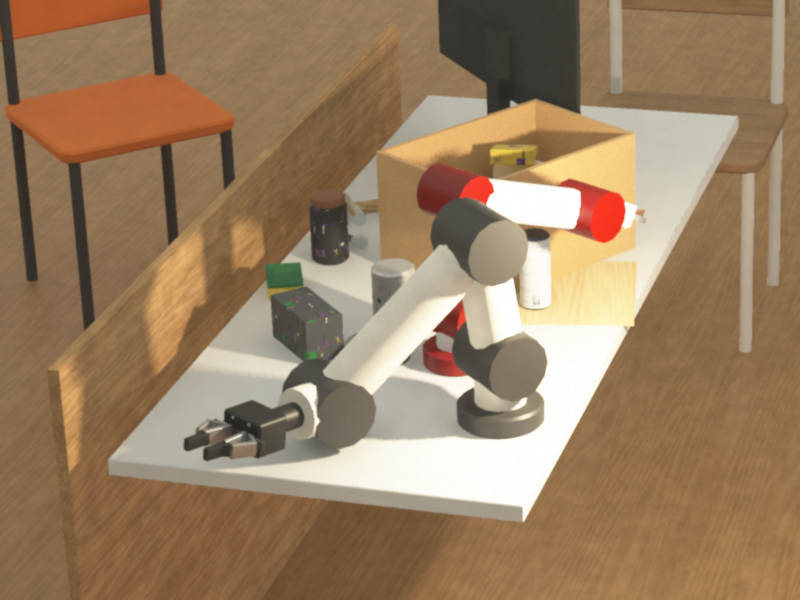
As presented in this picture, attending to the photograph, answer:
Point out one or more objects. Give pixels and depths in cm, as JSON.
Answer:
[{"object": "can", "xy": [536, 271], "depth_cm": 443.3}, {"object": "monitor", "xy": [516, 48], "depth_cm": 497.1}]

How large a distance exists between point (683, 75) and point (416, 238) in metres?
3.213

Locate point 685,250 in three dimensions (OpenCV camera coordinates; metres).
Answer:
(0.704, -0.122, 6.429)

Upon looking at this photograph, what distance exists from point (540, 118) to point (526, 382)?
0.901m

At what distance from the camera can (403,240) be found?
459.3cm

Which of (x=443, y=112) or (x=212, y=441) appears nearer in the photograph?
(x=212, y=441)

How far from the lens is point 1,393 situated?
5832mm

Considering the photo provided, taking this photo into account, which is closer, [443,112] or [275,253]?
[275,253]

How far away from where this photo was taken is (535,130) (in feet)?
15.774

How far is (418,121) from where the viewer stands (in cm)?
535.8

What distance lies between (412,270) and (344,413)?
1.565 feet

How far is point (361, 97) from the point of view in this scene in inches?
207.84

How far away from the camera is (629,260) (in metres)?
4.653

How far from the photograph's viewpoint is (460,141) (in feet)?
15.395

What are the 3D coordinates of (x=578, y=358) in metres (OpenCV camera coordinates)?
(0.294, 0.096, 4.287)

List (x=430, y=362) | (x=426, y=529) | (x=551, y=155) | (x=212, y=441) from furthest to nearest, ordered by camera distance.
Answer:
1. (x=426, y=529)
2. (x=551, y=155)
3. (x=430, y=362)
4. (x=212, y=441)

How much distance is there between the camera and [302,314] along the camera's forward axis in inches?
169.33

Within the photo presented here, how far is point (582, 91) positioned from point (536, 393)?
11.584ft
